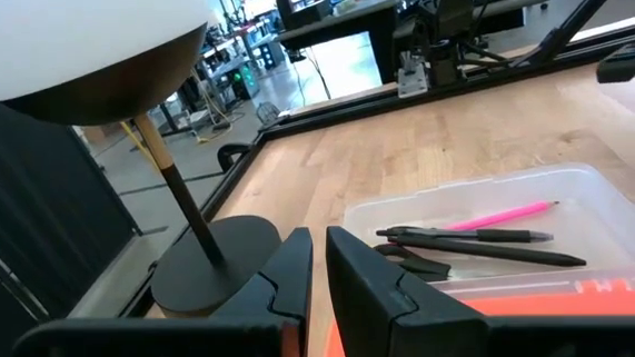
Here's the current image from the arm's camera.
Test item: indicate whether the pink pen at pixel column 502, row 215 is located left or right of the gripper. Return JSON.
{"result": "right"}
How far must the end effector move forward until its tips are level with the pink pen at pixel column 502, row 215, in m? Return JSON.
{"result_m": 0.198}
